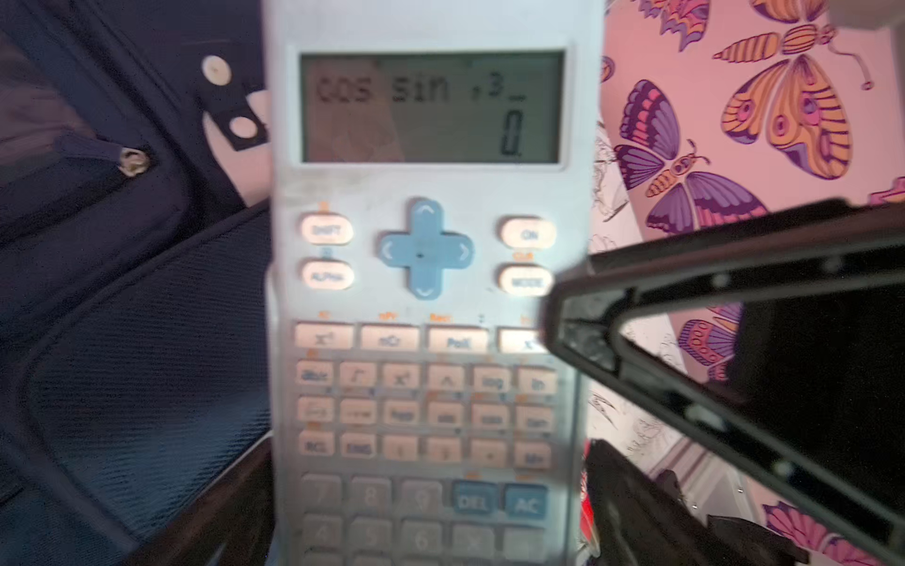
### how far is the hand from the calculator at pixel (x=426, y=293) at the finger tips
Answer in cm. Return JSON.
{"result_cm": 5.4}

